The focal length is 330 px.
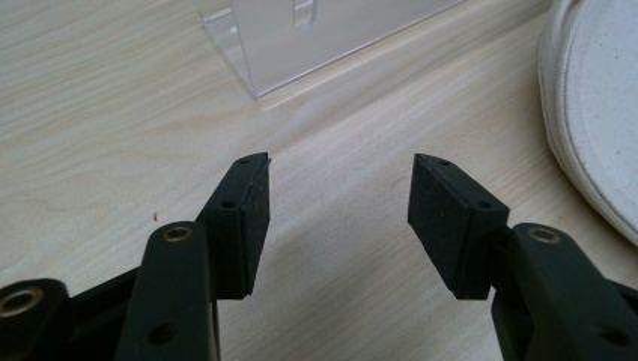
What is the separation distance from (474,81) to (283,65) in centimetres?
9.3

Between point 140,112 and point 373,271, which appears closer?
point 373,271

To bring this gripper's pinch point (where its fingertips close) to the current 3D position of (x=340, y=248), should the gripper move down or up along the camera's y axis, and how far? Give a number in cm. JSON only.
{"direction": "down", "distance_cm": 3.0}

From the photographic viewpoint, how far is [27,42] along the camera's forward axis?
0.17m

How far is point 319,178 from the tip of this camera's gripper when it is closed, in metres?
0.03

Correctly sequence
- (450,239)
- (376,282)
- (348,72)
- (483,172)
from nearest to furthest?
(450,239) < (376,282) < (483,172) < (348,72)

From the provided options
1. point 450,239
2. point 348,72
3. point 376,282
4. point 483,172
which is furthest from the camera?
point 348,72

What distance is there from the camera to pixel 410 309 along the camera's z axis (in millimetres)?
112

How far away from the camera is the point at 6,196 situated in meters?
0.13

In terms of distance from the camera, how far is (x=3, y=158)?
0.14m

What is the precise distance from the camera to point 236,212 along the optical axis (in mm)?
71

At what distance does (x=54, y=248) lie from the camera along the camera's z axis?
12.2 centimetres

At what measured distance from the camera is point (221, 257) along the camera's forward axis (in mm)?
75

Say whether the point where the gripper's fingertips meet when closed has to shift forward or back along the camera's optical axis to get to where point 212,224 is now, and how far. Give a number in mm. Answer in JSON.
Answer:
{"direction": "back", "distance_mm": 35}

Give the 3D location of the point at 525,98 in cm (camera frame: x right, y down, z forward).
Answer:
(9.8, -3.9, 15.4)

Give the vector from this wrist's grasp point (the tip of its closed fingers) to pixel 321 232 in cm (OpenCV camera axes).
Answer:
(-0.4, 2.4, 1.7)

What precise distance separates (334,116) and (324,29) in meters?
0.04

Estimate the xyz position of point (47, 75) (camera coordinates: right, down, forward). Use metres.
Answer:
(-0.135, -0.052, 0.161)

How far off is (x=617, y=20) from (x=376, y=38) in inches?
3.85

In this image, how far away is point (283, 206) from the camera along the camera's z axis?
130 millimetres

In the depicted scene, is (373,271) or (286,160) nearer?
(373,271)

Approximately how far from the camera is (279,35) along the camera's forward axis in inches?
5.17

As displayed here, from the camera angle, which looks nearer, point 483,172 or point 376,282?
point 376,282

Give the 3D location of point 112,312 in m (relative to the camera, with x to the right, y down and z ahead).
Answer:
(-0.040, 0.026, 0.063)

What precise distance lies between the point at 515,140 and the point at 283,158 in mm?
102

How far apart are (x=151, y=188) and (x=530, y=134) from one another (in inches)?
6.51

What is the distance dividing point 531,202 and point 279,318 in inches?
4.25
